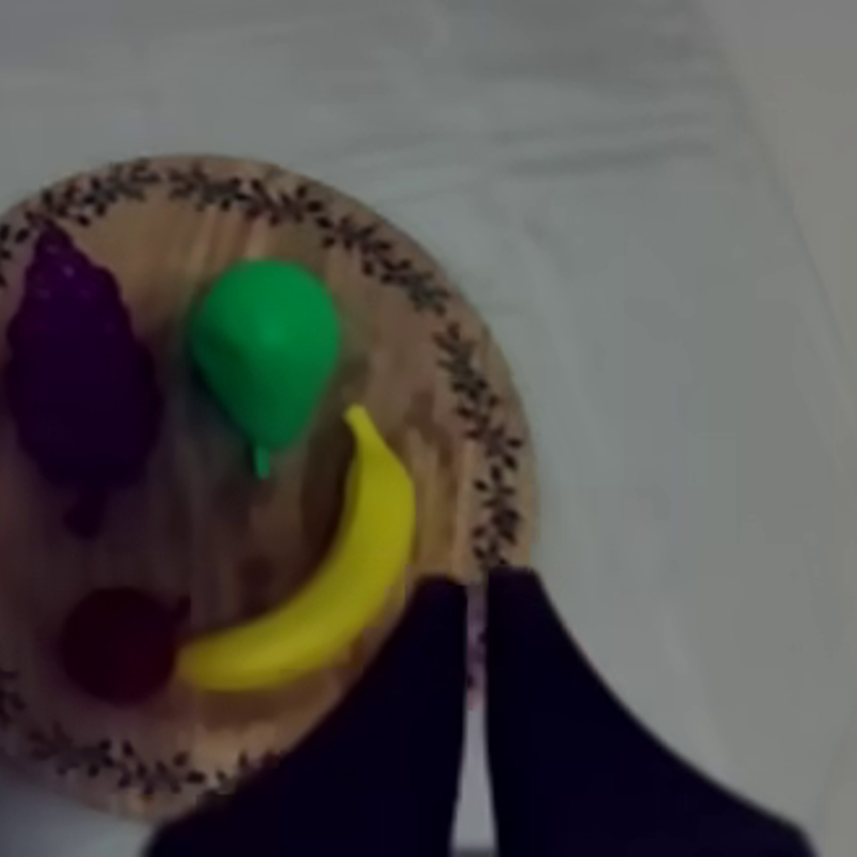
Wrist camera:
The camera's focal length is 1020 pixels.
The vertical direction in the picture that takes the banana to the pear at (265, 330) is up.
The answer for where the wooden board at (210, 542) is vertically in the image relative to the pear is down.
